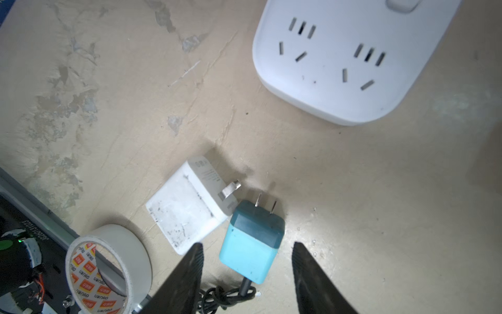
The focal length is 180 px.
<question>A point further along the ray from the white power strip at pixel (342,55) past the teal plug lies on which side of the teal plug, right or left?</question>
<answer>Left.</answer>
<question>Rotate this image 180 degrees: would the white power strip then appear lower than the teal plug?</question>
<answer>Yes.</answer>
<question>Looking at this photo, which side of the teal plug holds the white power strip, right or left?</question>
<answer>Right.</answer>
